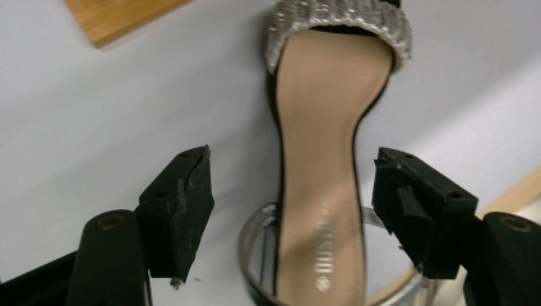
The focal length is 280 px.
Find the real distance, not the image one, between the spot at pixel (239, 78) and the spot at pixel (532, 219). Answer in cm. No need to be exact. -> roughly 27 cm
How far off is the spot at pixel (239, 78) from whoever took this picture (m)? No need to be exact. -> Its depth is about 0.20 m.
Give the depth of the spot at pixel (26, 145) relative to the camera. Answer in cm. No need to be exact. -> I'd estimate 17 cm.
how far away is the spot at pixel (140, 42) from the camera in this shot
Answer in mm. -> About 189 mm.
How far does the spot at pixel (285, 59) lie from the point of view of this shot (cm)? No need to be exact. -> 18 cm from the camera.
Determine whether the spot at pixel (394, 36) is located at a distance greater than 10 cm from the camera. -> yes
